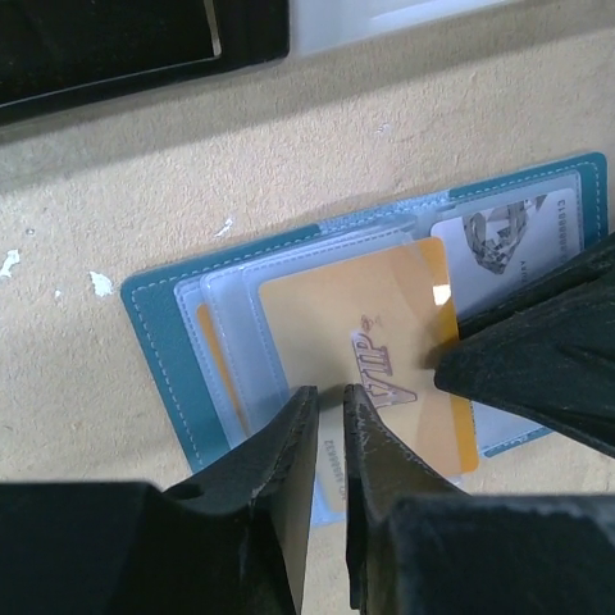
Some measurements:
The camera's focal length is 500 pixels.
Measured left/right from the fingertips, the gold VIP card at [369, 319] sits 0.5in to the right.
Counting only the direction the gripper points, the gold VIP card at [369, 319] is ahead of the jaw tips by 0.7in.
